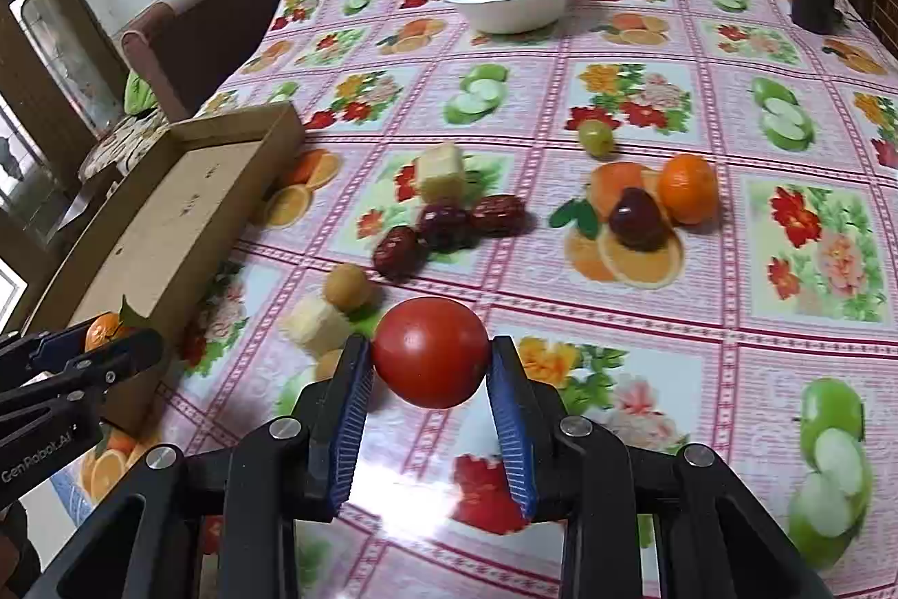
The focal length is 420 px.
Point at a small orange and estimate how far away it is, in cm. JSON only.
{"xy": [688, 183], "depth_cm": 18.0}
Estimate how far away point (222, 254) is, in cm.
28.6
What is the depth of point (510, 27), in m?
0.368
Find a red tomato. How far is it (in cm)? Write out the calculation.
Pixel: (432, 350)
Edge pixels: (378, 324), (483, 377)
Span in the image = √((483 - 378)² + (377 - 324)²) = 118 px
Physical span ≈ 3.3 cm
Distance = focal length · physical span / span in the image = 420 · 3.3 / 118 = 11.7 cm
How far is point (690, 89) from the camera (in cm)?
26.2
